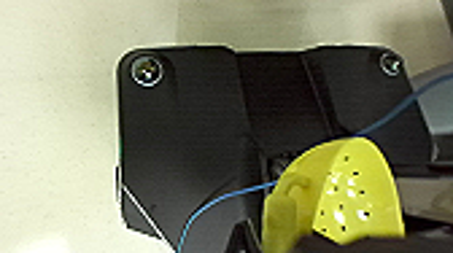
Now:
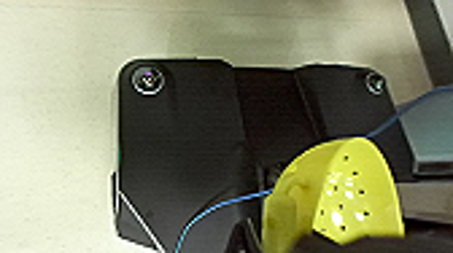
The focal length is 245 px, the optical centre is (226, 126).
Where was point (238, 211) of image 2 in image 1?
[243, 203]
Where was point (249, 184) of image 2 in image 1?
[253, 175]
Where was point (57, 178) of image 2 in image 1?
[70, 168]
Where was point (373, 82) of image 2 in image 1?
[388, 62]
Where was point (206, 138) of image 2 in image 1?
[208, 129]
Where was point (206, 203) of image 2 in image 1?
[209, 195]
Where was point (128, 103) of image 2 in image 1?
[127, 95]
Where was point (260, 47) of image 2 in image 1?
[268, 27]
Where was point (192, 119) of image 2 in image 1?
[194, 110]
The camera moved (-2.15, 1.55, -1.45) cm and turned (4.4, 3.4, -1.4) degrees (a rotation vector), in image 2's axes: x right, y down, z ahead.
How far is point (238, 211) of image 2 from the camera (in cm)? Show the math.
In image 1: (243, 203)
Lens distortion: small
With the camera's turn undone = (243, 203) rotated by (-4.4, -3.4, 1.4) degrees = (227, 224)
Shift in y = 224 - 211 = 13 px
Pixels from centre = 224 - 126 = 98 px
Depth = (focal length × move down - pixels from centre × move ahead) / shift = (245 × 1.55 - 98 × (-1.45)) / 13 = (379.75 - (-142.1)) / 13 = 521.85 / 13 = 40.1 cm
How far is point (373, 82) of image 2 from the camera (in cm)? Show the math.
In image 1: (388, 62)
Lens distortion: small
With the camera's turn undone = (388, 62) rotated by (-4.4, -3.4, 1.4) degrees = (367, 87)
Shift in x = 367 - 373 = -6 px, too small to triangulate
Depth ≈ 60.1 cm
